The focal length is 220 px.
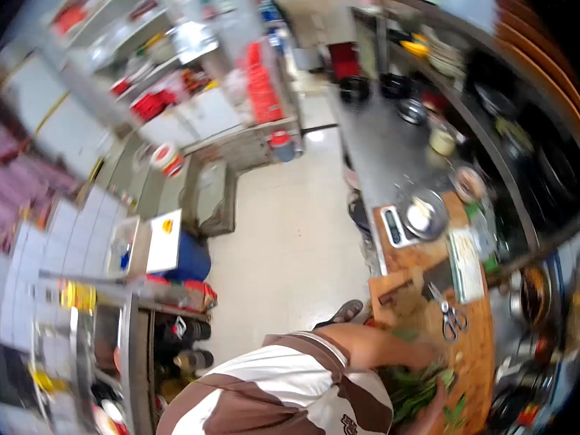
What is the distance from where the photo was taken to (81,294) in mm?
741

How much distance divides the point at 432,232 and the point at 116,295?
1.630 m

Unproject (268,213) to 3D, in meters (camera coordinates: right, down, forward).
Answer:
(-0.165, -0.033, 1.680)

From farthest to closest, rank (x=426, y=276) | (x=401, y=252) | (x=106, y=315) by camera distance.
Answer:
1. (x=106, y=315)
2. (x=401, y=252)
3. (x=426, y=276)

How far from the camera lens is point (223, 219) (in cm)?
157.8

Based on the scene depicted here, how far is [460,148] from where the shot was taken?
813 millimetres

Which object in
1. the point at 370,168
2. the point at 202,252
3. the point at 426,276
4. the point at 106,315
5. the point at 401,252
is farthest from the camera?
the point at 202,252

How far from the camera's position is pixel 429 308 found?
19.62 inches

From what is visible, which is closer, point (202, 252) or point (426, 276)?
point (426, 276)

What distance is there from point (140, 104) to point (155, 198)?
0.748 metres

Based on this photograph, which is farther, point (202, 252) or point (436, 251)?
point (202, 252)

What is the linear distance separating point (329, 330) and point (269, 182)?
5.267ft

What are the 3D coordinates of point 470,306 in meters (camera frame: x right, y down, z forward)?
(0.558, 0.255, 0.467)

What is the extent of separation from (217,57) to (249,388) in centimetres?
161.7

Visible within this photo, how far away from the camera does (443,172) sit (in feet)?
2.361

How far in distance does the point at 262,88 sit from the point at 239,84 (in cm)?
15.5

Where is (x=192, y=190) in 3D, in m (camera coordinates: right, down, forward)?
(-0.778, -0.227, 1.662)

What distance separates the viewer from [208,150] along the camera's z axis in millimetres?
1646

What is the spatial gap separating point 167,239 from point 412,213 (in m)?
1.294

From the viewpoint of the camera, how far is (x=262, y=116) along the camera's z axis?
149.8cm

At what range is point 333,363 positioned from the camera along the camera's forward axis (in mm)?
243

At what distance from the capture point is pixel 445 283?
0.512 metres
